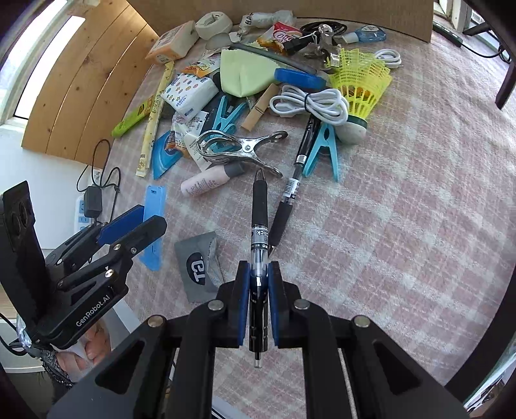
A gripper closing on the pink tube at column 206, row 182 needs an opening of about 0.9in.
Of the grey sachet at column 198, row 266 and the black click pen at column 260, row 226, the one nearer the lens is the black click pen.
